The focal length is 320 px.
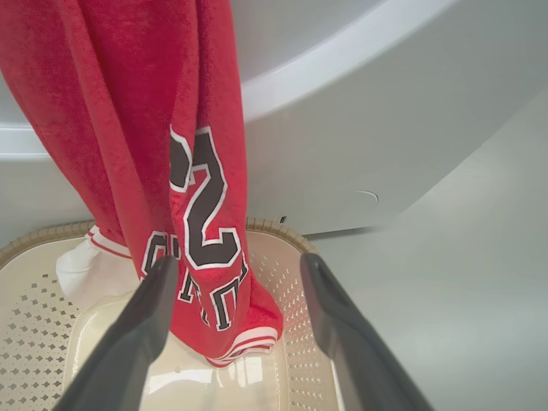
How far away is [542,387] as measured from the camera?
382 mm

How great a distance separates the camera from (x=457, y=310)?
1.351ft

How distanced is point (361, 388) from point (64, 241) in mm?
249

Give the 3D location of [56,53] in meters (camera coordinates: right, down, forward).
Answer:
(-0.082, -0.058, 0.113)

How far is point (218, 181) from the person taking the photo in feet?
0.514

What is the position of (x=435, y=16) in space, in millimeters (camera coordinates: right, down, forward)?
(71, -84, 153)

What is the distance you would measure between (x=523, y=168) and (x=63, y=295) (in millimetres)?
684

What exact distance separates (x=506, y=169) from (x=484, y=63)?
0.436 meters

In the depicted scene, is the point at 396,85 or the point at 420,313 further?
the point at 420,313

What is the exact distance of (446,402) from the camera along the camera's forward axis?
35.3 cm

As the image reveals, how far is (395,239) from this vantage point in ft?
1.454

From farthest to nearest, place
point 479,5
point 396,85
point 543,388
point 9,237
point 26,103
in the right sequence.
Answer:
point 543,388
point 9,237
point 396,85
point 479,5
point 26,103

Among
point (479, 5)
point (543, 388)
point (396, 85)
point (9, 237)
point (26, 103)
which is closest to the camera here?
point (26, 103)

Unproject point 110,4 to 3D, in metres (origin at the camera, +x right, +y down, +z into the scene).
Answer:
(-0.058, -0.071, 0.109)

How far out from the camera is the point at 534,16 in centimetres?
16.9

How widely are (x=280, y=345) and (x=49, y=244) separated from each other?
0.237 meters

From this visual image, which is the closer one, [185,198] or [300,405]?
[185,198]

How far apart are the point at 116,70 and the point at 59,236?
0.166 meters

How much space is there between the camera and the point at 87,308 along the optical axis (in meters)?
0.305

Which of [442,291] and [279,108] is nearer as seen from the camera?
[279,108]

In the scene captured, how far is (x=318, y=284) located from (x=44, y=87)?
133 mm

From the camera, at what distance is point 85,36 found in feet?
0.365

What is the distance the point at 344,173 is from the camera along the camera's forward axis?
272 millimetres
